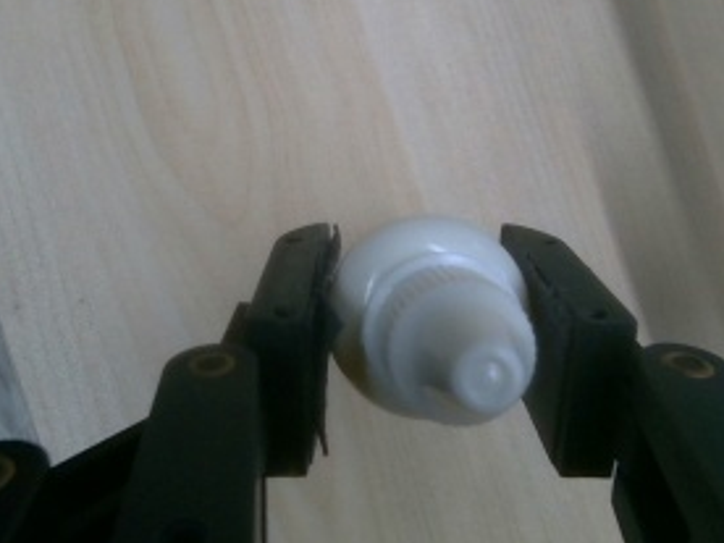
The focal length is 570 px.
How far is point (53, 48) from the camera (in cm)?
14.1
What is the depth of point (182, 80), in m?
0.14
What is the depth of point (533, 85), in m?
0.15
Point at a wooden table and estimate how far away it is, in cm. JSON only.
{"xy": [148, 85], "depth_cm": 14.3}
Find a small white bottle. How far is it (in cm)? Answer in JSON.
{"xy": [436, 321], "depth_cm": 7.2}
